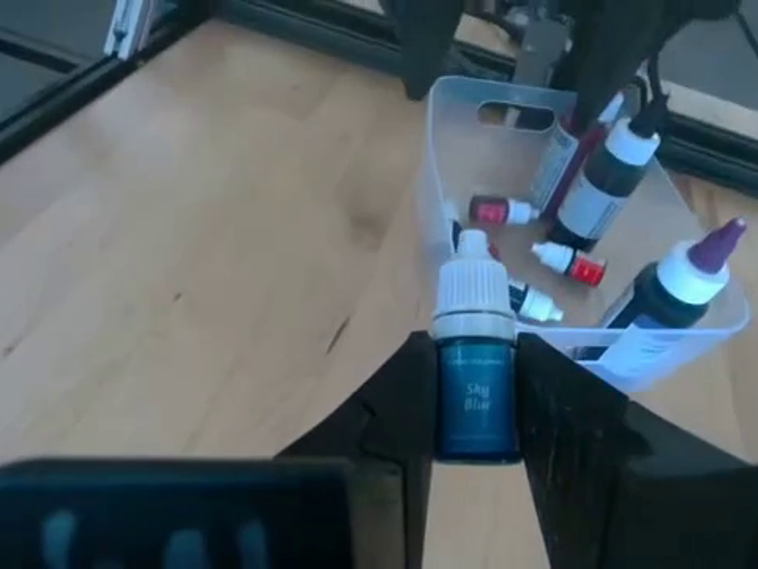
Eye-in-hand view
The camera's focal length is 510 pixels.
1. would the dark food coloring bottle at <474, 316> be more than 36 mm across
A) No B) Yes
A
